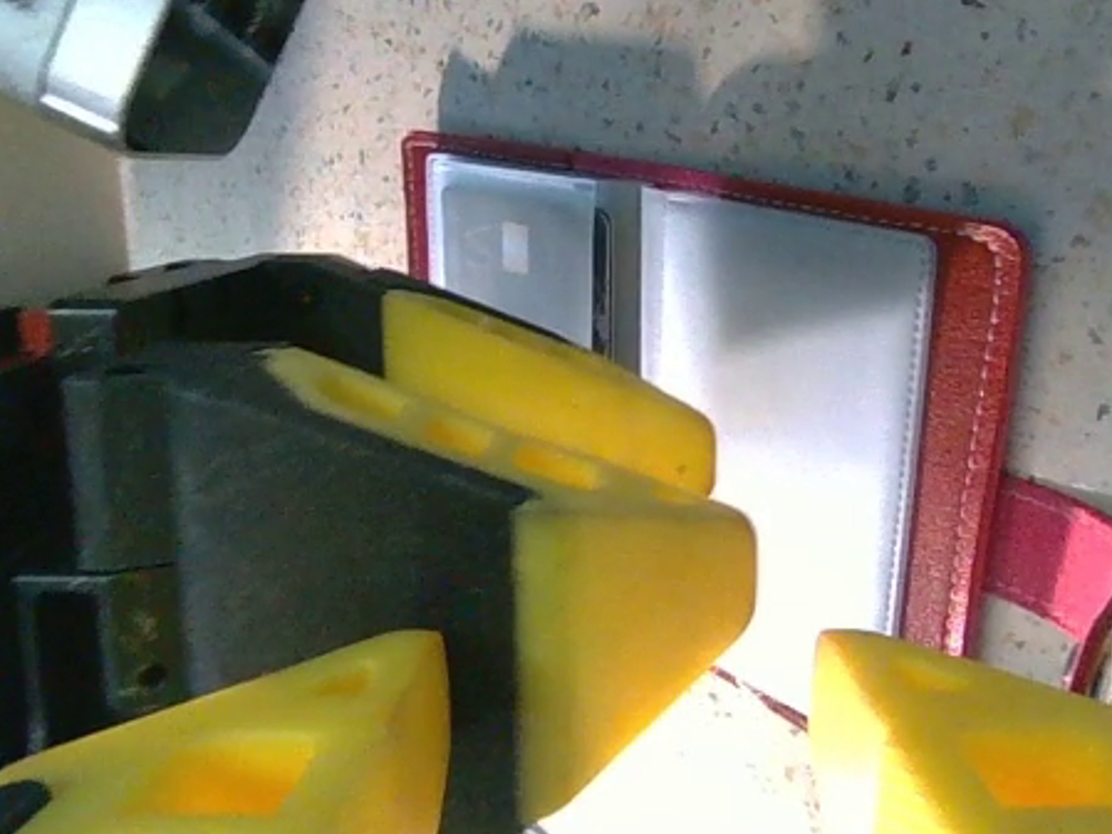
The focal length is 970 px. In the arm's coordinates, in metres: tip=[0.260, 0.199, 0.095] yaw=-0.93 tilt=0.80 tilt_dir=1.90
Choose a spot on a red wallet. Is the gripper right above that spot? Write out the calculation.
Red wallet: pixel (989, 533)
Where the gripper would land: (992, 453)
Offset right in the picture ≈ -0.001 m
Offset up in the picture ≈ -0.014 m
Picture right, in the arm's axes = (cos(yaw), sin(yaw)) = (cos(-0.93), sin(-0.93)) = (0.598, -0.802)
Picture up, in the arm's axes = (-sin(yaw), cos(yaw)) = (0.802, 0.598)
Move = offset right × picture right + offset up × picture up = -0.001 × (0.598, -0.802) + (-0.014) × (0.802, 0.598) = (-0.012, -0.008) m
Target = tip + move = (0.260, 0.199) + (-0.012, -0.008) = (0.248, 0.191) m
Distance to move = √((-0.012)² + (-0.008)²) = 0.014 m
Lined up (within 0.02 m)? 0.014 < 0.02, so yes
